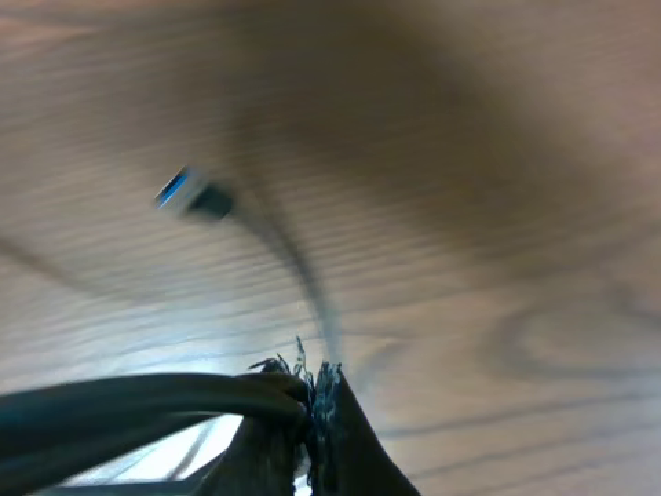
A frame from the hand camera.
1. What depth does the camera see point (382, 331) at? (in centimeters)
23.3 cm
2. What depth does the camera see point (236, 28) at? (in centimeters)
21.7 cm
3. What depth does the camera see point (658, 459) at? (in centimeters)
26.9 cm
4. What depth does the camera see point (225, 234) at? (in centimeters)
21.5 cm
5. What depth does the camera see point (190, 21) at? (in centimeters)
21.2 cm
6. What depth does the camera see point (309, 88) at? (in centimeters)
22.5 cm
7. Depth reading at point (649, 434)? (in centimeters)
26.7 cm
